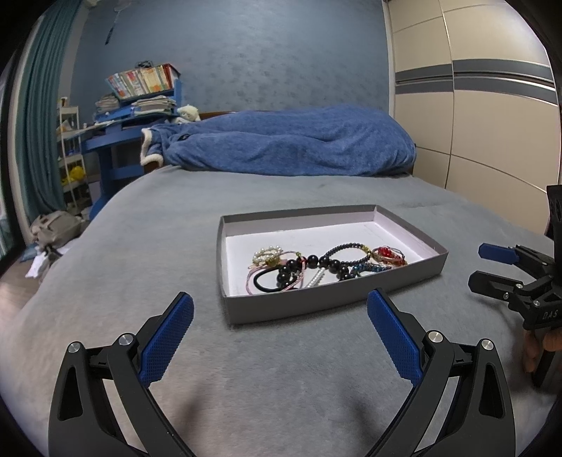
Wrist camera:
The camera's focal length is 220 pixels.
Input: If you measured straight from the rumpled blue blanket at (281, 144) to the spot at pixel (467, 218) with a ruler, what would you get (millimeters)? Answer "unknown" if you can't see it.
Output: 813 mm
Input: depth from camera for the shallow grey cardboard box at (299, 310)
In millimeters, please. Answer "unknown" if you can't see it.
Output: 192 mm
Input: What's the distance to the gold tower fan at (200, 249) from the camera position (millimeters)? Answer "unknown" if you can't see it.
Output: unknown
